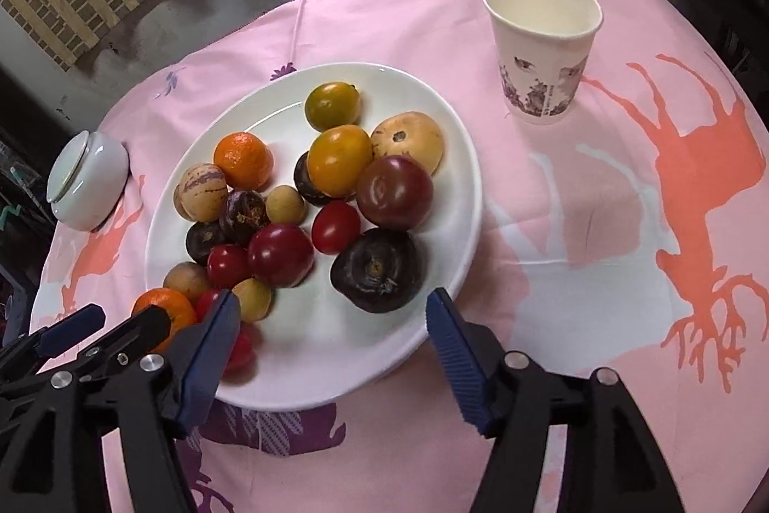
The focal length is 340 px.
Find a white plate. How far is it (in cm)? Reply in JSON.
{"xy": [322, 346], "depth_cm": 18.4}
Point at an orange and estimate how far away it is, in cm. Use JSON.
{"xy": [243, 158], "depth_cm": 23.3}
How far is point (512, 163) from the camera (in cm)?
19.0
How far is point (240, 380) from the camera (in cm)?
17.9
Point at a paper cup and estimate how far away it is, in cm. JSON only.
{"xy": [547, 20], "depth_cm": 16.0}
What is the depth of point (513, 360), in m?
0.072
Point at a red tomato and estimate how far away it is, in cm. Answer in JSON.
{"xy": [337, 222], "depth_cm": 19.0}
